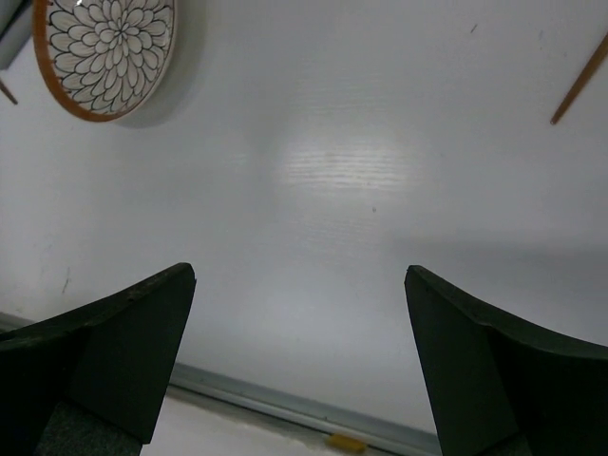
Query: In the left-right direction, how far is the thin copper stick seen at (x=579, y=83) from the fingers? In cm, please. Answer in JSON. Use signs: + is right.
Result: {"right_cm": 19.4}
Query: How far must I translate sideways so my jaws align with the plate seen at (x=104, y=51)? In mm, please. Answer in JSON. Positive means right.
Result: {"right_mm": -232}
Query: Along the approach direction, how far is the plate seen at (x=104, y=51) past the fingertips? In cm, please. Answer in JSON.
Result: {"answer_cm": 33.7}
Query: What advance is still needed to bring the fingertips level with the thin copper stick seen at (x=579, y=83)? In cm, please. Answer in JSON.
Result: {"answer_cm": 16.5}
